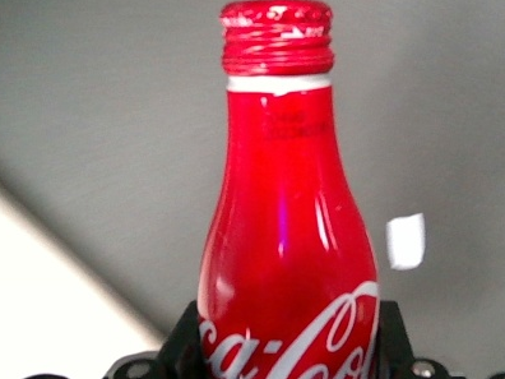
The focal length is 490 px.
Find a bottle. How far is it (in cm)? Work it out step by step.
Pixel: (288, 277)
Edges: (209, 230), (365, 230)
Size in pixels = 365 − 209 = 156 px
True size ≈ 4.1 cm
Depth = focal length × true size ÷ size in pixels = 490 × 4.1 ÷ 156 = 12.9 cm
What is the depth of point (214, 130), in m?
0.270
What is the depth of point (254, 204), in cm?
12.2
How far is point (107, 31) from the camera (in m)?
0.264
